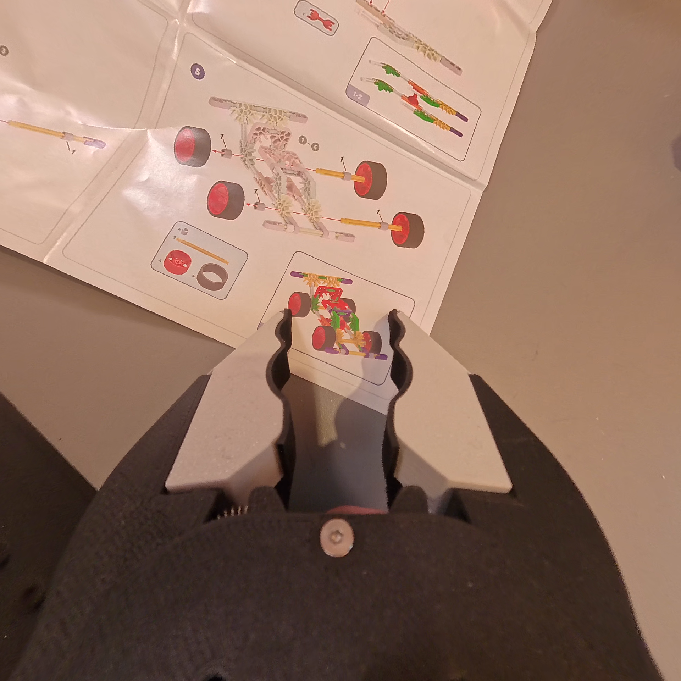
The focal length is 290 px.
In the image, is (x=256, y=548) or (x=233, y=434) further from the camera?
(x=233, y=434)

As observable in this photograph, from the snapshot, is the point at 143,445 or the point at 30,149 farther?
the point at 30,149

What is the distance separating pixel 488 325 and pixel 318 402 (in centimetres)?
9.9

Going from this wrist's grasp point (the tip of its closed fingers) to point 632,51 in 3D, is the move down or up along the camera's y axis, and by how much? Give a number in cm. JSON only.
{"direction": "up", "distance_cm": 18.9}

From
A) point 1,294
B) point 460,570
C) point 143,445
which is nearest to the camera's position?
point 460,570

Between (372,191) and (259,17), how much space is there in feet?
0.459

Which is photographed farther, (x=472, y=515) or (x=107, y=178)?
(x=107, y=178)

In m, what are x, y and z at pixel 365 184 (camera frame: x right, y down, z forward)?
(0.015, -0.092, 0.169)

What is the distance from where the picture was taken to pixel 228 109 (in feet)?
0.561

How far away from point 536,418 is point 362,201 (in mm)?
150

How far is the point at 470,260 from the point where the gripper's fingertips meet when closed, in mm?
81

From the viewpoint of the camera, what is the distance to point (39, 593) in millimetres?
107

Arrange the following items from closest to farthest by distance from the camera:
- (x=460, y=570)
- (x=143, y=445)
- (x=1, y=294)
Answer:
1. (x=460, y=570)
2. (x=143, y=445)
3. (x=1, y=294)

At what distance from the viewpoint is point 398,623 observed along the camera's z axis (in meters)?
0.041

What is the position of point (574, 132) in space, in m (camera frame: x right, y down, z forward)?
(0.151, -0.134, 0.185)

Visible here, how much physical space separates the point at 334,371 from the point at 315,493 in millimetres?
58

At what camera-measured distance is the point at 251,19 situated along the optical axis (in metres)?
0.182

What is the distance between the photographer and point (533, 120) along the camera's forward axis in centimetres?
18.7

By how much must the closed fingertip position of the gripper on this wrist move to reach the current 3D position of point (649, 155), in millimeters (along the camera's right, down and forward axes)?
(195, -102, 28)

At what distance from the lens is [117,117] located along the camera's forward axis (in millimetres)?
168

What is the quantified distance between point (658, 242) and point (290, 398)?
0.227 metres

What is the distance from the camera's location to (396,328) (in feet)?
0.408

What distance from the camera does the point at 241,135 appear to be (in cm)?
16.9

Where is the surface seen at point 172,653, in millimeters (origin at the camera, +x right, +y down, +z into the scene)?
(-22, 41, 38)

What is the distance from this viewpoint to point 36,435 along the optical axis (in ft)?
0.452

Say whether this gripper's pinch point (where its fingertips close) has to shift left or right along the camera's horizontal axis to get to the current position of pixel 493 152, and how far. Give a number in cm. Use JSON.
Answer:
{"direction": "right", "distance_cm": 9.6}

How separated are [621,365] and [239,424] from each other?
188 mm
